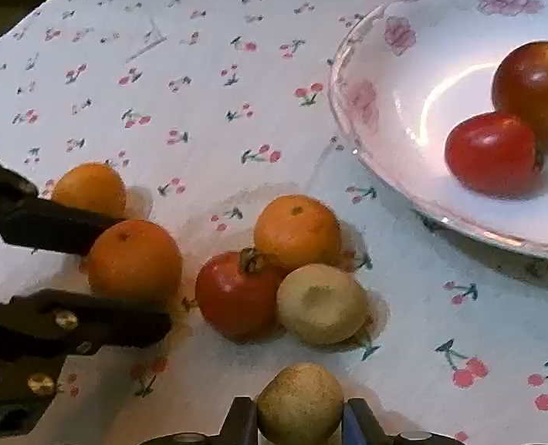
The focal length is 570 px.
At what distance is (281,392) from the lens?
0.14 meters

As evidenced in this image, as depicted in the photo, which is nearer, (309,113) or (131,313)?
(131,313)

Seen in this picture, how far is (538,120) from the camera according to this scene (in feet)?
0.65

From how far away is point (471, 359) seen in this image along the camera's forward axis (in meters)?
0.17

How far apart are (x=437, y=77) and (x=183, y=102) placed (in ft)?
0.42

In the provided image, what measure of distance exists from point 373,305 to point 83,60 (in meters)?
0.25

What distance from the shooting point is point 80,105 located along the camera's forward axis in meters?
0.31

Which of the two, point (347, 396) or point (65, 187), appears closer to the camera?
point (347, 396)

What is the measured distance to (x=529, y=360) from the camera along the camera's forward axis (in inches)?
6.60

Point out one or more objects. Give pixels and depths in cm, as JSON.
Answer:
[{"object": "kiwi", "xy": [299, 408], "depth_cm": 13.5}]

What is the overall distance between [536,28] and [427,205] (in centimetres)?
14.8

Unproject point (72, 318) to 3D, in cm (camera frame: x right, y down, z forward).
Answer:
(-5.9, 2.7, 15.8)

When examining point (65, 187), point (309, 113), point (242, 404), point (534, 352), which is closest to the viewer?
point (242, 404)

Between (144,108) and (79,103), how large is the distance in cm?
4.7

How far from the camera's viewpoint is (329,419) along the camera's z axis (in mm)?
136

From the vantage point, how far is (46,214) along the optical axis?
187 millimetres

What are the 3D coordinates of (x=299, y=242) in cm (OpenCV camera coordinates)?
(0.9, 0.7, 19.2)

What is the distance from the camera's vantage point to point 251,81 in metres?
0.29
